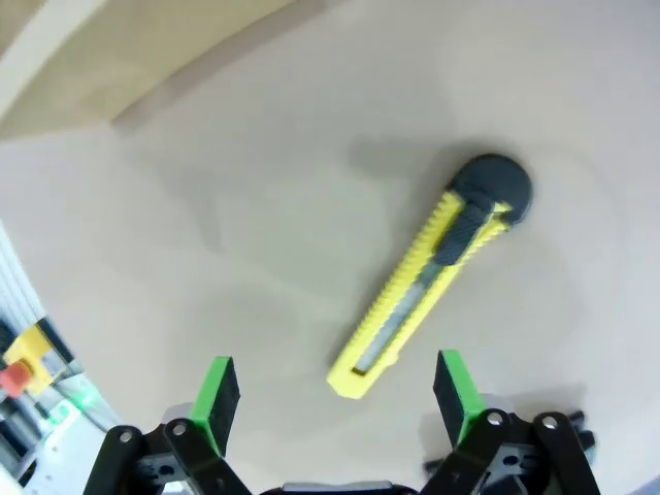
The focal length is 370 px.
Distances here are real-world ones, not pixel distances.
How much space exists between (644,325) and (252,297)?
0.240m

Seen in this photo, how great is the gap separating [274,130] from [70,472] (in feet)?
1.598

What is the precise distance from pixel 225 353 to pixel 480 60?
201mm

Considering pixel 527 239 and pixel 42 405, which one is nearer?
pixel 527 239

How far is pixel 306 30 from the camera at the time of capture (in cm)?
14.2

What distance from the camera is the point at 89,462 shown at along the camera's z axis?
365mm

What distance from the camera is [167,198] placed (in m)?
0.177

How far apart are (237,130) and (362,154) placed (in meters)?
0.058

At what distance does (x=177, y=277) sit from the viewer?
7.58 inches

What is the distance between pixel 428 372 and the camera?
198 millimetres

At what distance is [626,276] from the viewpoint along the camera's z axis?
16.4 cm

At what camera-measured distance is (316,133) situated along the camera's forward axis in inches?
6.24

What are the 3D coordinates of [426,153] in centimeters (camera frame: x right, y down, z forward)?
(4.2, -4.5, 15.6)

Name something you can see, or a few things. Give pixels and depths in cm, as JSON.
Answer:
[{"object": "knife", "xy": [428, 284], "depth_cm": 17.3}]

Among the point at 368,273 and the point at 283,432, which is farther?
the point at 283,432

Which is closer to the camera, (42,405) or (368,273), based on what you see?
(368,273)

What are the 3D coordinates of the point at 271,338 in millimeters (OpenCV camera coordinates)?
(-32, 46, 199)

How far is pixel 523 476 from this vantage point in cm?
8.3
